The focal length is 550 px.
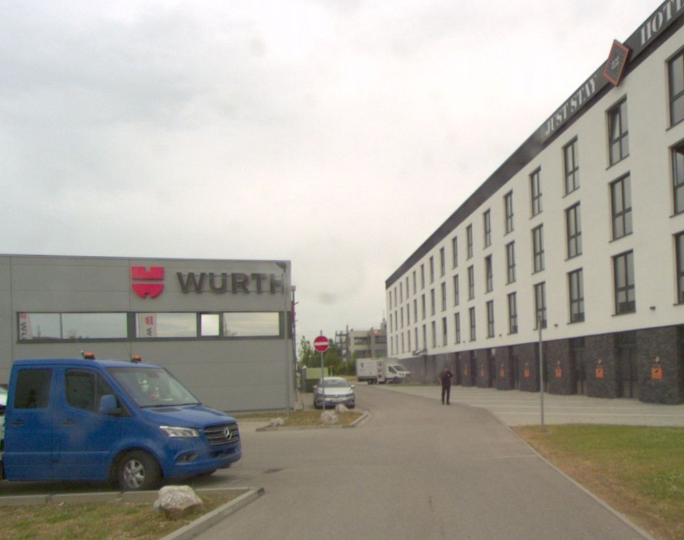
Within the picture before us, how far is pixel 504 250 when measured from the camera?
34.8m

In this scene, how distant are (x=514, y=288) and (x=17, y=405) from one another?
27.6 meters

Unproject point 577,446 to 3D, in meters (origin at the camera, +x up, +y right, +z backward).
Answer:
(-3.72, 5.05, -10.66)

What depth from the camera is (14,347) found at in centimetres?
2436

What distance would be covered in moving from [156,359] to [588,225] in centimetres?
1950

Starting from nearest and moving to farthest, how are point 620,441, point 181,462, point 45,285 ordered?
point 181,462 → point 620,441 → point 45,285

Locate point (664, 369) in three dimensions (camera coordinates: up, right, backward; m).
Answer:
(-3.44, 11.75, -17.79)

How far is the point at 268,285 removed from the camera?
25383mm

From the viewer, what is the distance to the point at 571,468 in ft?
28.3

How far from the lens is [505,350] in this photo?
3396 cm

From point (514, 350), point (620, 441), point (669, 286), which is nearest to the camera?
point (620, 441)

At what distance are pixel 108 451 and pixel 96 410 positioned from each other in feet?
2.24

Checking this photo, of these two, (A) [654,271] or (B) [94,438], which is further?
(A) [654,271]

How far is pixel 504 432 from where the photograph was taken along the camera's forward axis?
45.7 ft

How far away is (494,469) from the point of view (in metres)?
9.19

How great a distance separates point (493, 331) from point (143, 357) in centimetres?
2198

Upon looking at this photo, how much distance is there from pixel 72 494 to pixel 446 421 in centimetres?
1072

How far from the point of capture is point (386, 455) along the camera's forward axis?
11960 mm

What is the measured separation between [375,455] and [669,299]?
42.1ft

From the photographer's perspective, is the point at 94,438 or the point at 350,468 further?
the point at 350,468

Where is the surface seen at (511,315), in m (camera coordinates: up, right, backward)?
(-2.75, 10.85, -33.50)

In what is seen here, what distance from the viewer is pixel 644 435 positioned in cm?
1141

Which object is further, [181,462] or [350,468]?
[350,468]
